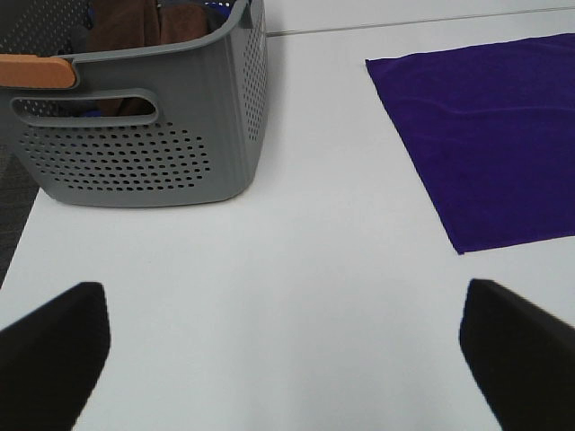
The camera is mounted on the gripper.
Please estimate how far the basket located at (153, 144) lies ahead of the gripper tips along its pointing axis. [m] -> around 0.286m
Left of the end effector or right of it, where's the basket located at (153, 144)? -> left
